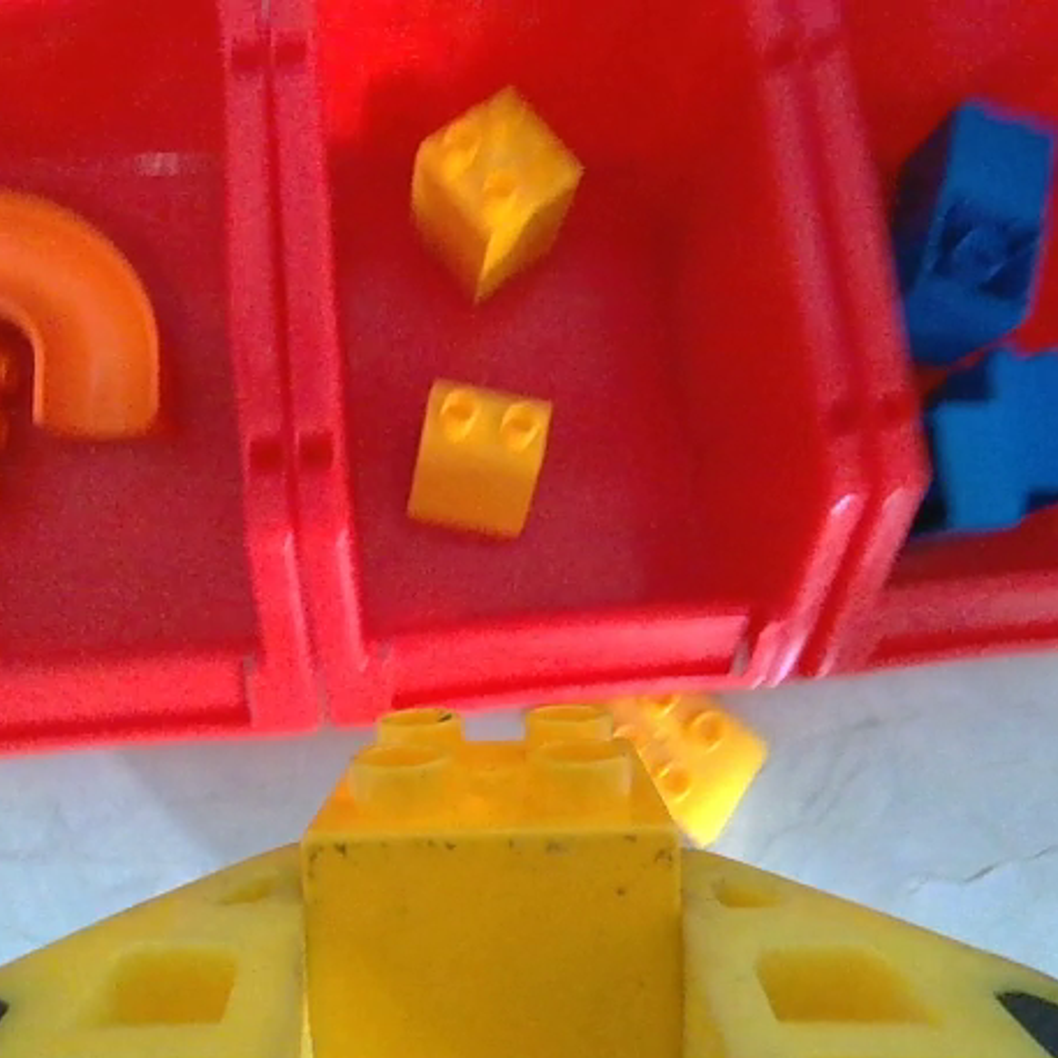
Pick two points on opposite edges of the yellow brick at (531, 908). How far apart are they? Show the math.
Physical span: about 3.1 cm
Edges: (304, 908), (681, 908)
Span in the image = 681 - 304 = 377 px
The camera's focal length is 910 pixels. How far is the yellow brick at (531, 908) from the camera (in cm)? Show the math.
Depth = focal length * physical span / span in the image = 910 * 3.1 / 377 = 7.5 cm
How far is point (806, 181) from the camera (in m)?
0.20
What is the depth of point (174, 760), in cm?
24.4
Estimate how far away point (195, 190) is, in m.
0.26
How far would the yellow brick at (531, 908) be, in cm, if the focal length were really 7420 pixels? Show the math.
Depth = focal length * physical span / span in the image = 7420 * 3.1 / 377 = 61.0 cm
